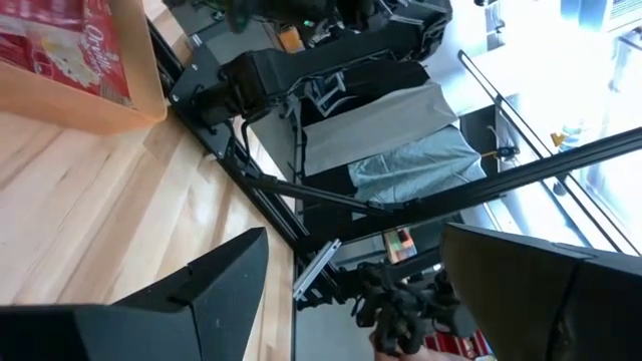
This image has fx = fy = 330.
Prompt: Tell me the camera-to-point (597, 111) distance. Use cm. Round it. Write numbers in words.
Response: three hundred four centimetres

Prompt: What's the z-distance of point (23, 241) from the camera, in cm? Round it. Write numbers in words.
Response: twenty-four centimetres

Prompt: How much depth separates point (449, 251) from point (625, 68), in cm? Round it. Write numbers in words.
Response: two hundred sixty-three centimetres

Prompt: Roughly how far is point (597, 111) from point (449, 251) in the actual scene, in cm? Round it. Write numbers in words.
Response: three hundred ninety-five centimetres

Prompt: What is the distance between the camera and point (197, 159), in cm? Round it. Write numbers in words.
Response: forty-nine centimetres

